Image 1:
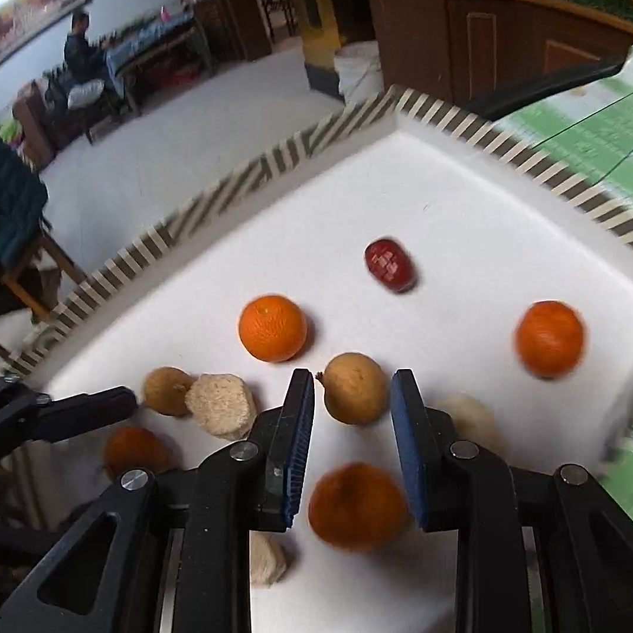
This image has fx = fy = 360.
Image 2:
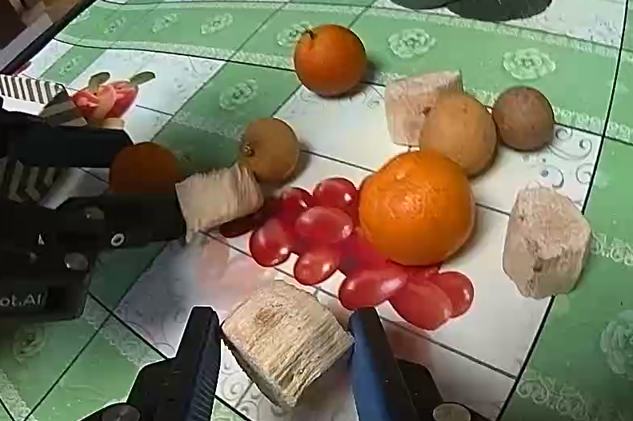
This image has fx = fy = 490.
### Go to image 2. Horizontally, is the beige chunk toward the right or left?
Right.

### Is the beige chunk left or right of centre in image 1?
Left.

